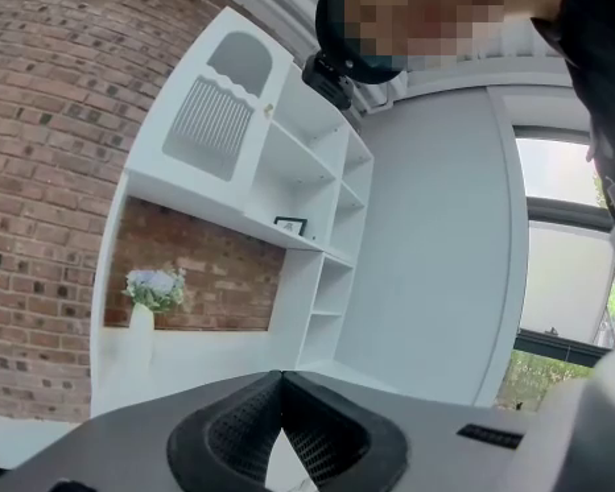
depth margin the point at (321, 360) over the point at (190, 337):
9.8 inches.
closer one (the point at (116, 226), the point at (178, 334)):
The point at (116, 226).
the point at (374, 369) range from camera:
41.0 inches.
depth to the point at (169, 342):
20.9 inches.
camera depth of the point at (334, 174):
32.6 inches.
